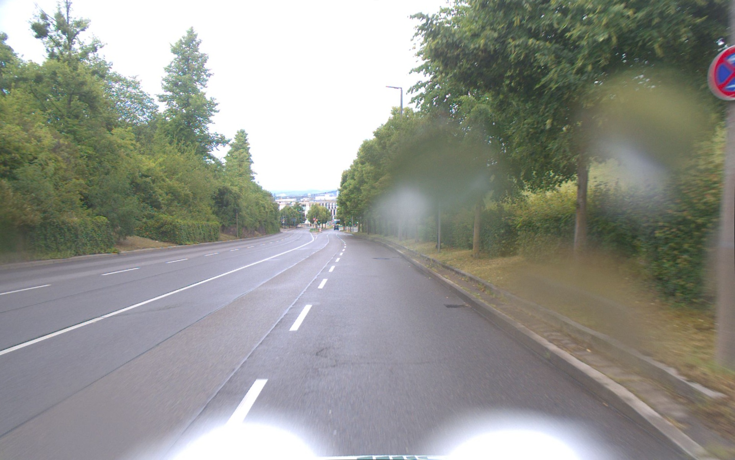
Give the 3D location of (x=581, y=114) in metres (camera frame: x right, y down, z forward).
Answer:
(3.13, -1.61, 9.32)

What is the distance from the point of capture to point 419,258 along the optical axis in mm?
25810

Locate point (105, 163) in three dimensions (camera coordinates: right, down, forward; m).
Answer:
(-14.58, -3.25, 33.66)

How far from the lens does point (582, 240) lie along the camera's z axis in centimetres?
1085

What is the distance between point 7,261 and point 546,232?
16444mm

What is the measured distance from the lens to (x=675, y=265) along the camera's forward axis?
8.43 meters

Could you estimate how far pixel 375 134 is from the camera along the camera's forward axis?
48.1 metres

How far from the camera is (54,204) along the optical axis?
2300 centimetres

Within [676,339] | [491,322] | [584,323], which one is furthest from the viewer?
[491,322]

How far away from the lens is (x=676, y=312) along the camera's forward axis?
7898 mm

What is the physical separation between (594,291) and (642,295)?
2.93ft

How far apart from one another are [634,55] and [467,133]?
9605mm

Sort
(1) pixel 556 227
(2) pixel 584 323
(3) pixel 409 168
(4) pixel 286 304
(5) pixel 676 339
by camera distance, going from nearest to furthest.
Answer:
(5) pixel 676 339 → (2) pixel 584 323 → (4) pixel 286 304 → (1) pixel 556 227 → (3) pixel 409 168

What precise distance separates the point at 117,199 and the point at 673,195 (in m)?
27.7

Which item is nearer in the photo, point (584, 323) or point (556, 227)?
point (584, 323)

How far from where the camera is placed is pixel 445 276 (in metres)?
17.2

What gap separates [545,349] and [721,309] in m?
2.25

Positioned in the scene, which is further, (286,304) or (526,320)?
(286,304)

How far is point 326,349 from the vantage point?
25.1ft

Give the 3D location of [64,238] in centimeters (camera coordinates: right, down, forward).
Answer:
(-1185, 44, 2375)

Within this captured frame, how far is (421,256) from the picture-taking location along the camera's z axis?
27863 mm

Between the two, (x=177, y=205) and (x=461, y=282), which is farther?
(x=177, y=205)

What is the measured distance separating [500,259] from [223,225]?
44.8 meters
